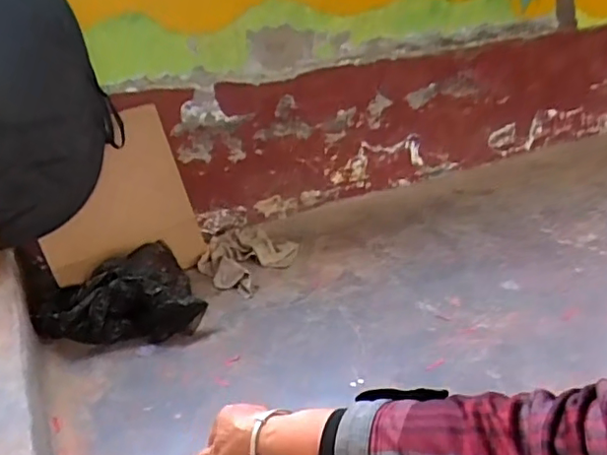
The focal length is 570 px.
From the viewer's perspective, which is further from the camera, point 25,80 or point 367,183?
point 367,183

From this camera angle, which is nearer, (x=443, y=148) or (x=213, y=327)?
(x=213, y=327)

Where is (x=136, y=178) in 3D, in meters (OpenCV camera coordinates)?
(-0.506, -0.148, 1.735)

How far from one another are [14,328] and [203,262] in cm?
67.7

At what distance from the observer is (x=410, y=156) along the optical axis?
2199mm

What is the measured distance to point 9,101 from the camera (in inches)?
57.46

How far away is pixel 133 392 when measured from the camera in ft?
4.17

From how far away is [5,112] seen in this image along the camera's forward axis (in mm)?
1461

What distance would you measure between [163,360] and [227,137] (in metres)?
0.83

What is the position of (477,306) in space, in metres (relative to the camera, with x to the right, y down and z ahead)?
(0.448, 0.204, 1.476)

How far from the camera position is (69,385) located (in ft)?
4.22

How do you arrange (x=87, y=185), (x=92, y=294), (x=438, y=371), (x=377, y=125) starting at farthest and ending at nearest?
(x=377, y=125) > (x=87, y=185) > (x=92, y=294) > (x=438, y=371)

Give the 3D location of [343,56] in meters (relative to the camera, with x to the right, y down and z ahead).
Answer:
(0.133, -0.571, 1.913)

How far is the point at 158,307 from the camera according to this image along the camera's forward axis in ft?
4.71

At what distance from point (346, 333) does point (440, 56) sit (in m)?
1.09

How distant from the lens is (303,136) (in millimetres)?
2016

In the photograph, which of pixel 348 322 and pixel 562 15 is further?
pixel 562 15

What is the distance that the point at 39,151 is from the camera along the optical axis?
153.5 centimetres

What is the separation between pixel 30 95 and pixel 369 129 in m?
1.13

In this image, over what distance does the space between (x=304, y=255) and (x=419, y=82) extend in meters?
0.77

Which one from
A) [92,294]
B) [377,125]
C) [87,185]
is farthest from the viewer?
[377,125]

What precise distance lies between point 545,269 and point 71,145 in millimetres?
1357

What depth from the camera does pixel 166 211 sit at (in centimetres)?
180.0
